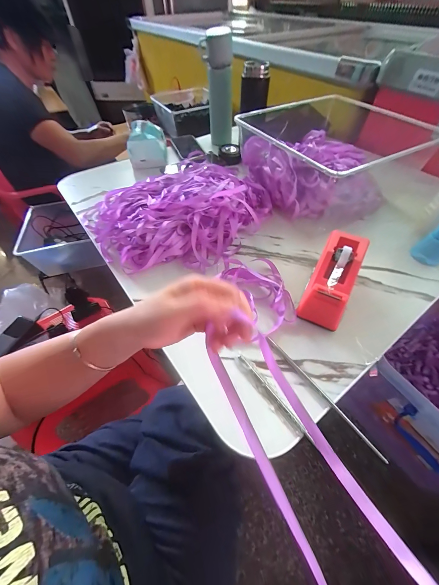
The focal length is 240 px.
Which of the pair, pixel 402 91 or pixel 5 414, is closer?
pixel 5 414

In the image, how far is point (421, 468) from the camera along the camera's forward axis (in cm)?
51.4

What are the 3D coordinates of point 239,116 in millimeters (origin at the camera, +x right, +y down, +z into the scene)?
(41, -368, 507)

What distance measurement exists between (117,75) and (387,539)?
2971 millimetres

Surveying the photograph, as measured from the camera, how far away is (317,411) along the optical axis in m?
0.292

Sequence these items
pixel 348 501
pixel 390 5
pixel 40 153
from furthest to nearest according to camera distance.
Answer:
pixel 390 5 > pixel 40 153 > pixel 348 501

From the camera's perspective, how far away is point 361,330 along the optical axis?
1.161 ft

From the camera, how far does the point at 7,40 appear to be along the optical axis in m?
0.751

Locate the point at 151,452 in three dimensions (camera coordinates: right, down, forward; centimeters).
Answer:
(-10.0, 23.6, 35.8)

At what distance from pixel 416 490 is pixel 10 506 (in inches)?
48.67

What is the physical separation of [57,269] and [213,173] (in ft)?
2.406

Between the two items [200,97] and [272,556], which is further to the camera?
[200,97]

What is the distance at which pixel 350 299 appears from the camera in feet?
1.273

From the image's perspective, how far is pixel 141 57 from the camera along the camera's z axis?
65.29 inches

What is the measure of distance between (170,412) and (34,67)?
3.923 ft

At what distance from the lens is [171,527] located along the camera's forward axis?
308mm

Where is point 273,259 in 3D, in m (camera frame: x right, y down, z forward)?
(0.101, -0.062, 0.453)

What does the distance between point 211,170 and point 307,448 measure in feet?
3.073

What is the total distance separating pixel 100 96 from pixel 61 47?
1.326m

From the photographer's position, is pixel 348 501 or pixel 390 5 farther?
pixel 390 5

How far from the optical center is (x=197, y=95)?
1.289m

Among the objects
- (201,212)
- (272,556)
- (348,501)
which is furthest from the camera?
(348,501)

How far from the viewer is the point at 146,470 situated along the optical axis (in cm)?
35.0
